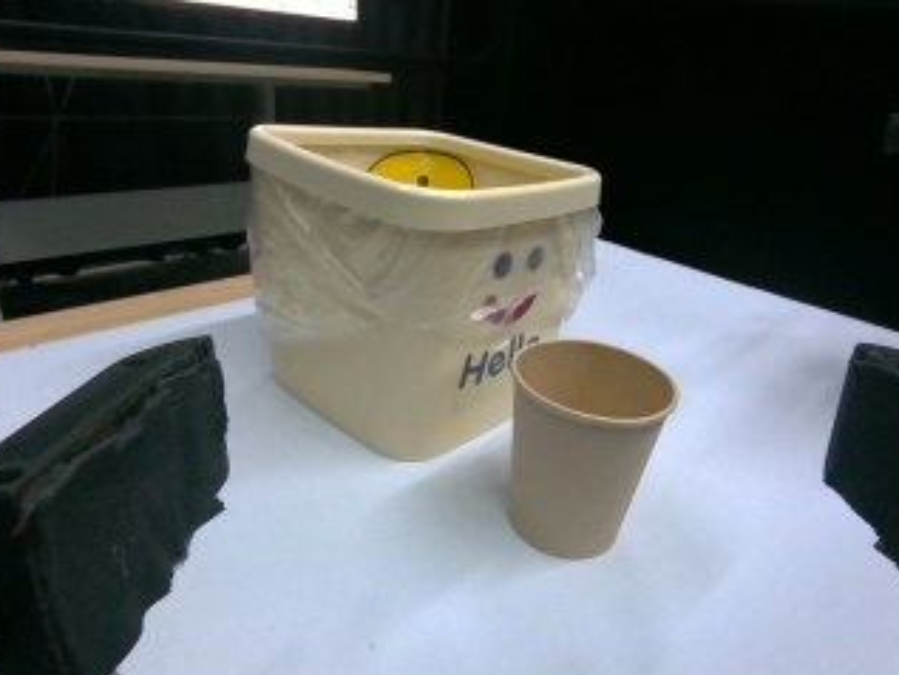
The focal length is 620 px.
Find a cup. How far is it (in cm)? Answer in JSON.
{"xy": [591, 446], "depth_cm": 24.4}
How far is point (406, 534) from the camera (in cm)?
28.6
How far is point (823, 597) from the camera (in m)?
0.279
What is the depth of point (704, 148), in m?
0.908
